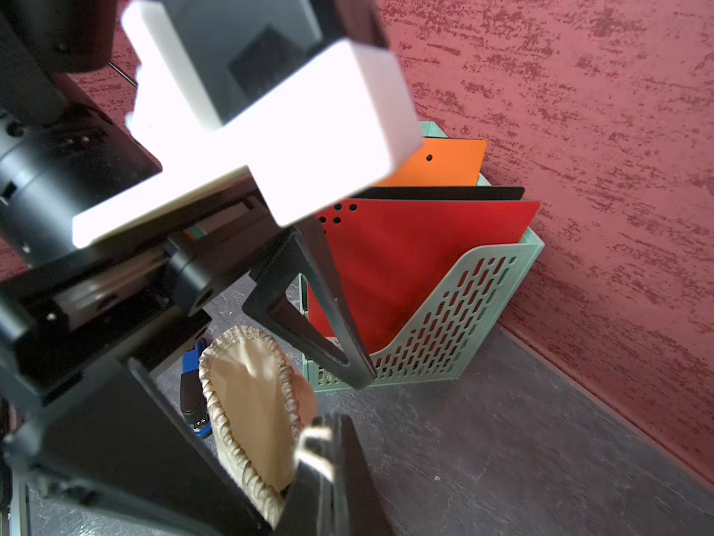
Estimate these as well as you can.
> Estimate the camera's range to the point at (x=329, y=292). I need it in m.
0.136 metres.
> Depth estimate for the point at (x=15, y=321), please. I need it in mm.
58 millimetres.
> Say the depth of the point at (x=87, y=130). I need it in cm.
9.8 centimetres.
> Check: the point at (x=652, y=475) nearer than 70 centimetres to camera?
Yep.
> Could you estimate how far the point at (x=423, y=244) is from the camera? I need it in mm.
330 millimetres.
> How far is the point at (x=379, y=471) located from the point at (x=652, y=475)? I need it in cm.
37.7 centimetres.
